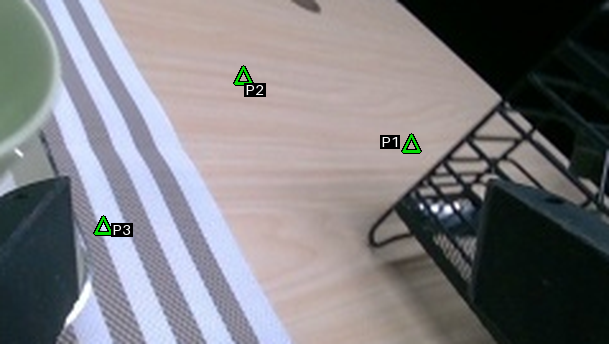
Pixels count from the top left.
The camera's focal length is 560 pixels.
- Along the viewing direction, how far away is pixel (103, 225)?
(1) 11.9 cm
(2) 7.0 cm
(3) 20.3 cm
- (3) 20.3 cm
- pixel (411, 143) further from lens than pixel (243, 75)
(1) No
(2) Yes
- (2) Yes
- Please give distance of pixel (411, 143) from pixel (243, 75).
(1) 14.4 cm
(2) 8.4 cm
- (1) 14.4 cm
